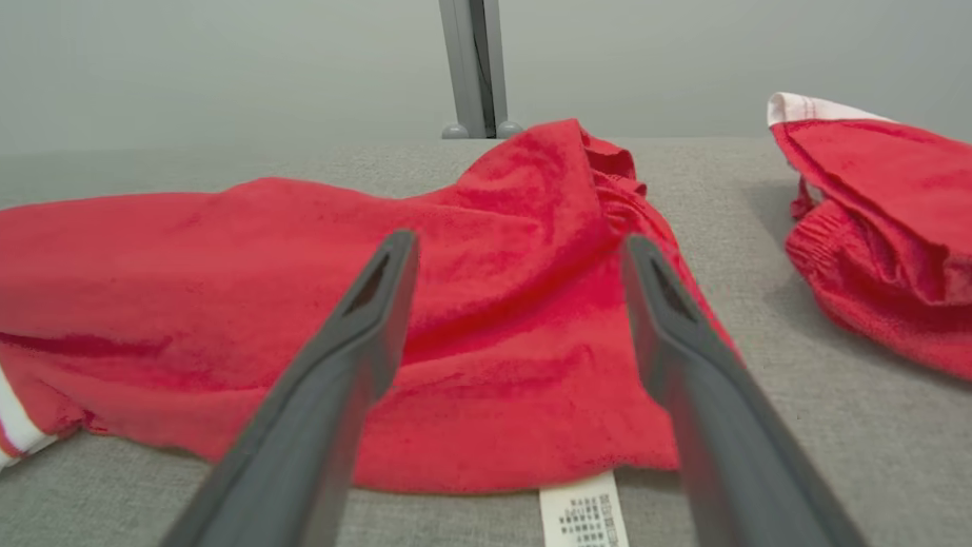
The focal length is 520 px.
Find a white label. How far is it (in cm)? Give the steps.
Location: (584, 527)
Opposite edges: (543, 540), (623, 522)
Apparent size = √((623 − 543)² + (540 − 522)²) = 82 px
Real size ≈ 2.5 cm
Depth = focal length × real size / apparent size = 520 × 2.5 / 82 = 15.9 cm
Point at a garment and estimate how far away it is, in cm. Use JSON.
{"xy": [274, 267], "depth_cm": 20.8}
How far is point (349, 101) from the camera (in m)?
0.711
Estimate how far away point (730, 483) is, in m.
0.061
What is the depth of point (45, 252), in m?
0.217
